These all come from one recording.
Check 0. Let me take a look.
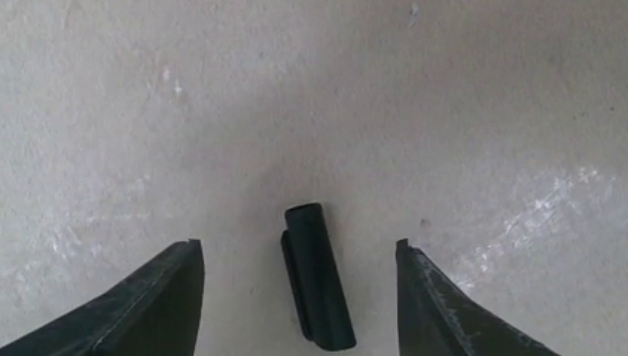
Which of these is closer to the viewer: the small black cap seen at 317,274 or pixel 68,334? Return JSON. {"estimate": "pixel 68,334"}
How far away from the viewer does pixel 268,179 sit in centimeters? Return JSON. {"estimate_cm": 18.7}
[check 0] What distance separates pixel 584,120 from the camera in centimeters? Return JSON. {"estimate_cm": 18.9}
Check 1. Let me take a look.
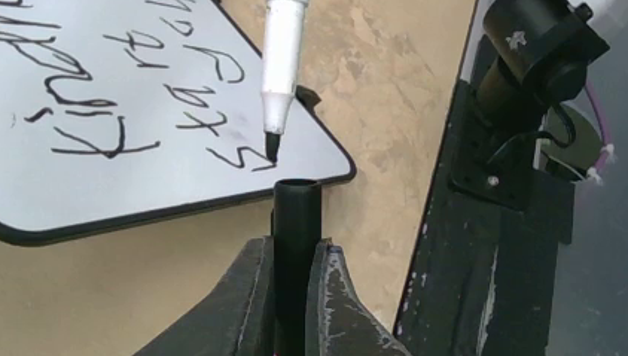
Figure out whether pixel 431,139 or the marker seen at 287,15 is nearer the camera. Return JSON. {"estimate": "marker seen at 287,15"}
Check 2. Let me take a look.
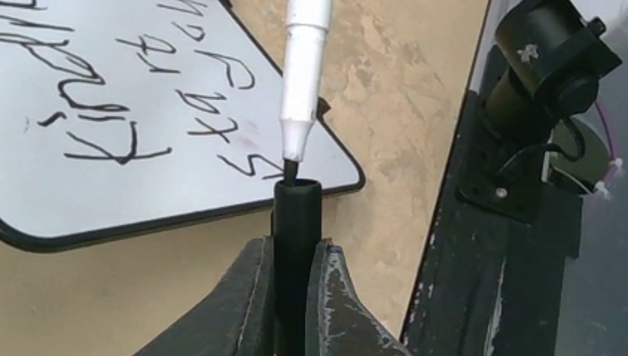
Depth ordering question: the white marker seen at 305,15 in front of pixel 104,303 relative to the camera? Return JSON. {"estimate": true}
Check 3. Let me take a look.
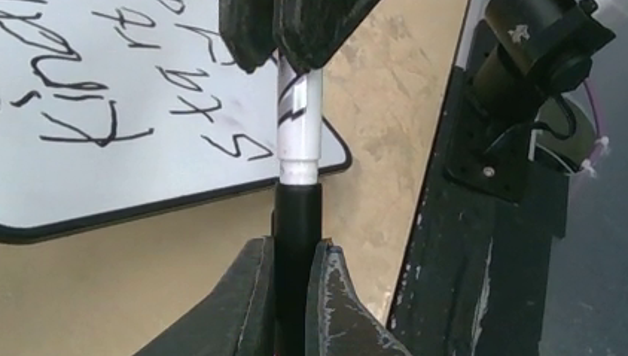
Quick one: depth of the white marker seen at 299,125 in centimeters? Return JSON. {"estimate_cm": 14.2}
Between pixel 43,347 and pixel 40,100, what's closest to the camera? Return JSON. {"estimate": "pixel 40,100"}
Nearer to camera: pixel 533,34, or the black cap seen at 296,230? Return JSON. {"estimate": "black cap seen at 296,230"}
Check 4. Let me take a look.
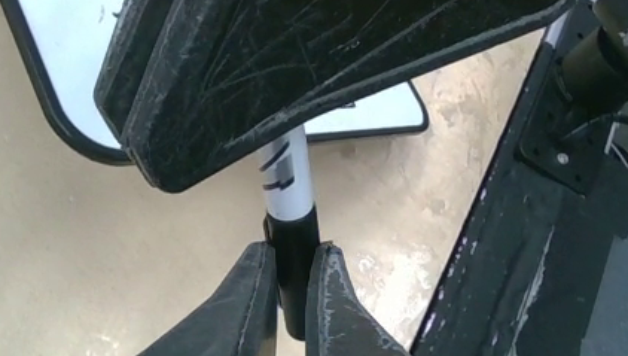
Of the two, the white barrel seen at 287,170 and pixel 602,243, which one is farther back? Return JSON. {"estimate": "pixel 602,243"}
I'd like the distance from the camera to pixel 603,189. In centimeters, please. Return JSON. {"estimate_cm": 51.9}
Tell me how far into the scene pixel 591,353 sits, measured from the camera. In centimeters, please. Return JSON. {"estimate_cm": 46.1}
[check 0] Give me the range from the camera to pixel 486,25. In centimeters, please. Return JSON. {"estimate_cm": 18.5}
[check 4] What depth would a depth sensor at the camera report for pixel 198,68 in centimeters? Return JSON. {"estimate_cm": 9.2}
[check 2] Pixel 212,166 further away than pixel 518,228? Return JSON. {"estimate": false}
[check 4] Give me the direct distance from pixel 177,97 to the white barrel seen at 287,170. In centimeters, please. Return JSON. {"estimate_cm": 3.7}
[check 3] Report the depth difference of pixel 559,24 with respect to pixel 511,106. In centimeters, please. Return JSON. {"estimate_cm": -8.6}
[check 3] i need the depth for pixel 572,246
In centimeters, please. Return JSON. {"estimate_cm": 52.4}
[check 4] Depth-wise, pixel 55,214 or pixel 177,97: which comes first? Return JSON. {"estimate": "pixel 177,97"}
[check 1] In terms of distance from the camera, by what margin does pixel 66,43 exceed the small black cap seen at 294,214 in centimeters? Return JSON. {"estimate_cm": 24.3}
